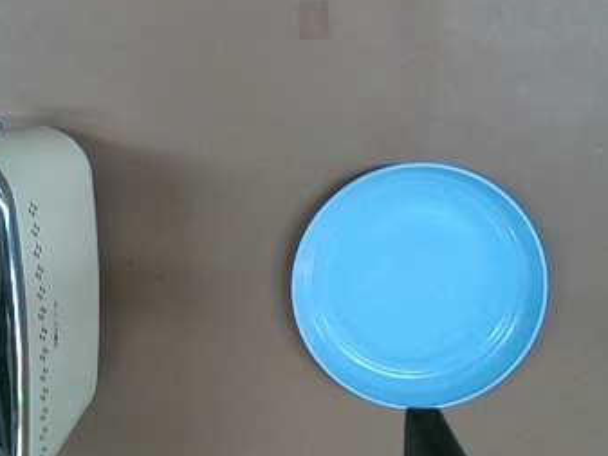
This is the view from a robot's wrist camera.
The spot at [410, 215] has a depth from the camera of 56.6 cm.
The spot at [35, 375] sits 42.0 cm from the camera.
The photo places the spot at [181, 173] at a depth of 56.2 cm.
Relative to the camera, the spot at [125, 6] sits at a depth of 53.4 cm.
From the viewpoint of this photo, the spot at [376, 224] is 56.6 cm away.
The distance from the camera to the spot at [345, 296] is 57.7 cm.
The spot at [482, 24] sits 54.7 cm from the camera.
